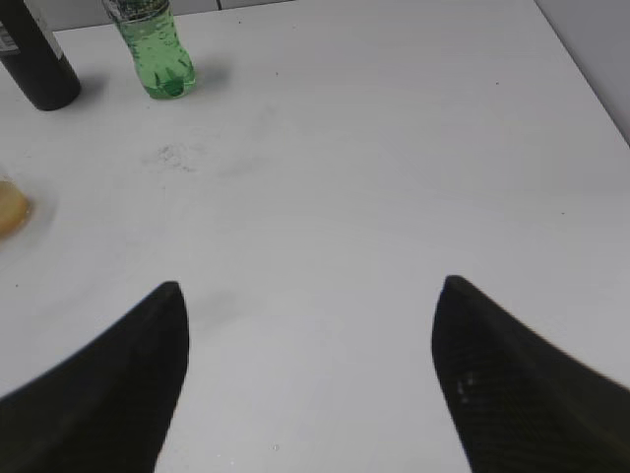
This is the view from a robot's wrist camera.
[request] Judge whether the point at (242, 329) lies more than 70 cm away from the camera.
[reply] no
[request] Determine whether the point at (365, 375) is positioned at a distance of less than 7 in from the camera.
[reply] no
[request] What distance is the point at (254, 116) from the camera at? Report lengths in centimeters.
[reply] 51.1 cm
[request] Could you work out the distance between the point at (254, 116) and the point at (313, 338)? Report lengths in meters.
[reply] 0.259 m
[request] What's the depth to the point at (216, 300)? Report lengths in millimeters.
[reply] 381 mm
